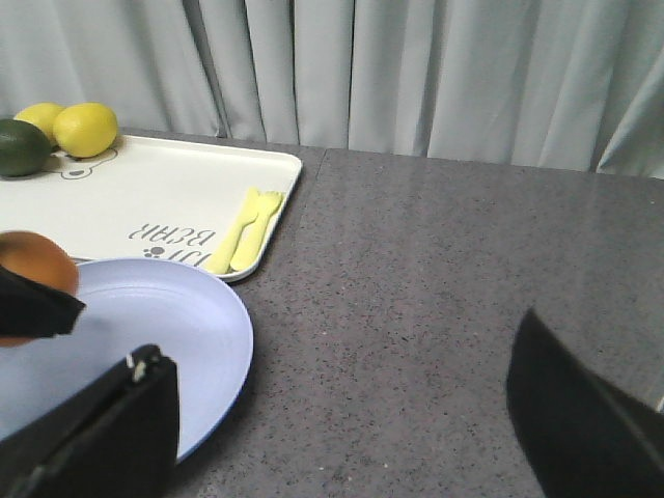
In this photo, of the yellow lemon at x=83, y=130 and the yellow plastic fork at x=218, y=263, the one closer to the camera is the yellow plastic fork.
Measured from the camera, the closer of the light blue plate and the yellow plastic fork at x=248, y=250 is the light blue plate.
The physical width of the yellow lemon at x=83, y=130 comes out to 0.078 meters.
